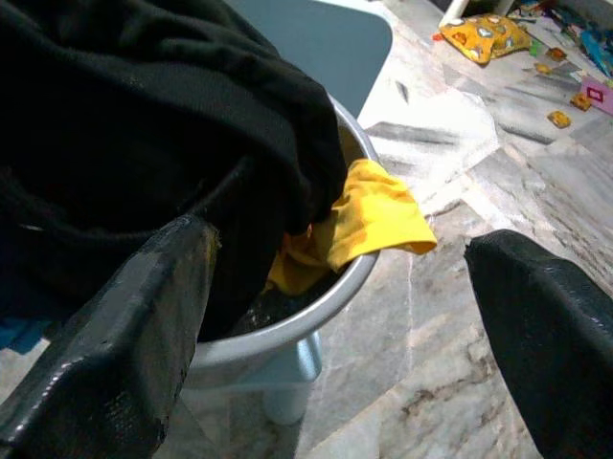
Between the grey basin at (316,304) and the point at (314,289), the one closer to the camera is the grey basin at (316,304).
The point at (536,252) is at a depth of 8.0 cm.
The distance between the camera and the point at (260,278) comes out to 24.6 cm.
